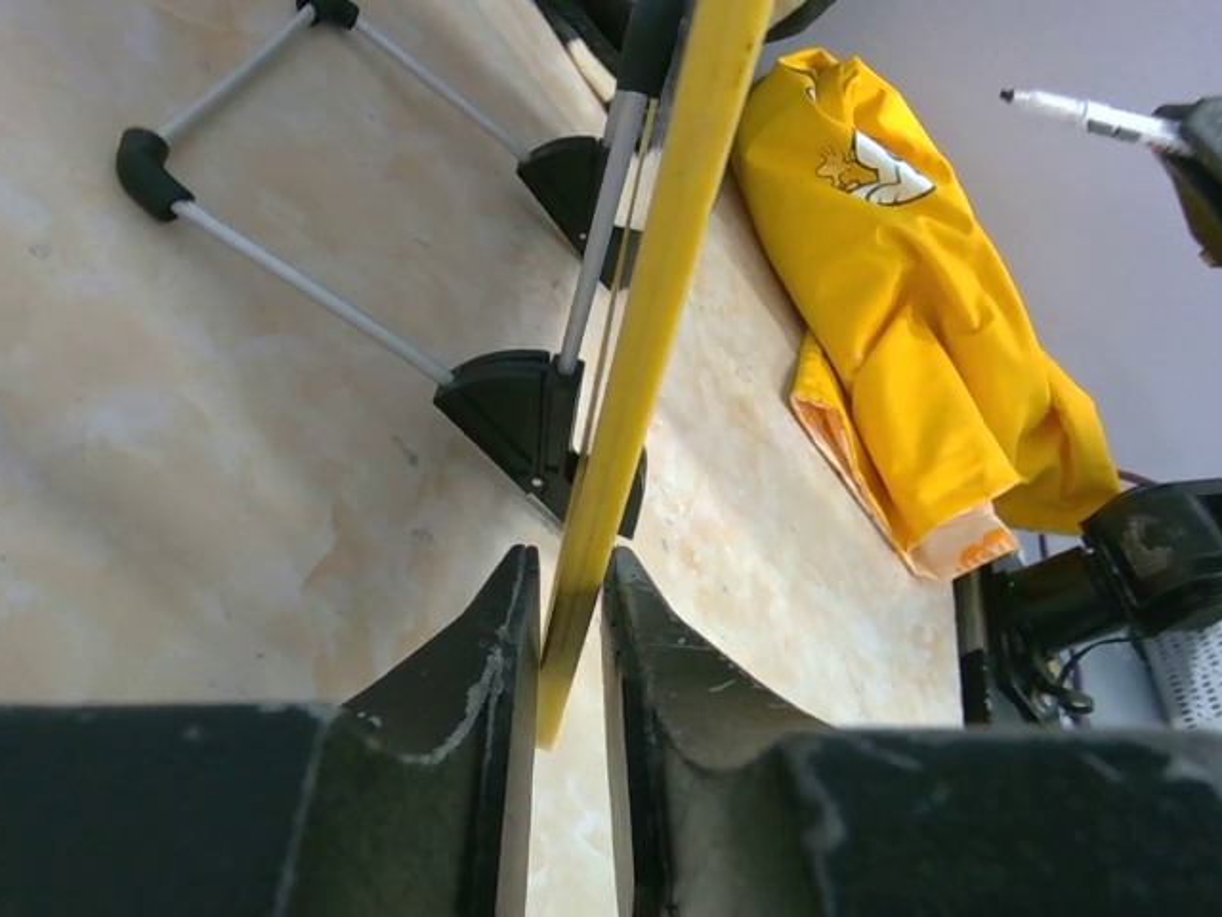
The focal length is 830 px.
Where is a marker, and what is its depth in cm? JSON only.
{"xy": [1137, 128], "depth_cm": 30.3}
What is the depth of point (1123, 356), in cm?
77.9
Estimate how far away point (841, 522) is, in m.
0.451
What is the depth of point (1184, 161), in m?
0.316
